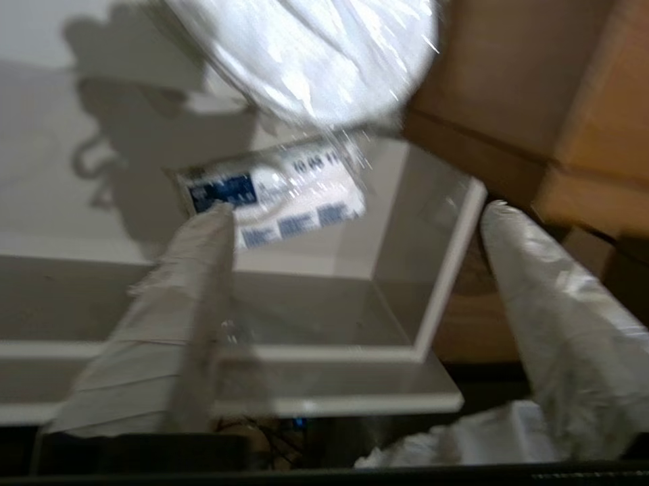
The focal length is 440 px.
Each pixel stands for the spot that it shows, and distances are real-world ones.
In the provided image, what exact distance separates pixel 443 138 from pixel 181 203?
0.350 meters

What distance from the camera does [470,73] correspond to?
20.2 cm

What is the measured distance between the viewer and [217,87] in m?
0.451

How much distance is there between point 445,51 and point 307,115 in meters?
0.079

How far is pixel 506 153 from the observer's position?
0.559ft

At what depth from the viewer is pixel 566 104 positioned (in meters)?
0.145

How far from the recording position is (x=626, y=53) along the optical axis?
14.2cm

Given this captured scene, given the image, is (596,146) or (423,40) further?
(423,40)

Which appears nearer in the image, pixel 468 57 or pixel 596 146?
pixel 596 146

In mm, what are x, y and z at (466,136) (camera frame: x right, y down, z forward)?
(65, -49, 198)

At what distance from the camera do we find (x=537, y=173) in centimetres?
15.3

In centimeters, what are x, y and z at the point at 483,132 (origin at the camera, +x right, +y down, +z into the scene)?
(6.8, -4.7, 18.6)

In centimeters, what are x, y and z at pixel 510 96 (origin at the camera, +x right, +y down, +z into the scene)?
(7.4, -5.9, 17.2)

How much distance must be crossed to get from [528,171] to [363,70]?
0.339ft

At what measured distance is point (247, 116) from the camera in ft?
1.541

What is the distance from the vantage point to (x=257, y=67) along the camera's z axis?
0.216 meters

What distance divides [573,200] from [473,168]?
0.163 ft

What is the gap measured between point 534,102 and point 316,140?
0.319 meters

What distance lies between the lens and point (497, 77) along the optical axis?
0.595ft

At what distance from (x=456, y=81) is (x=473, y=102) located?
22mm
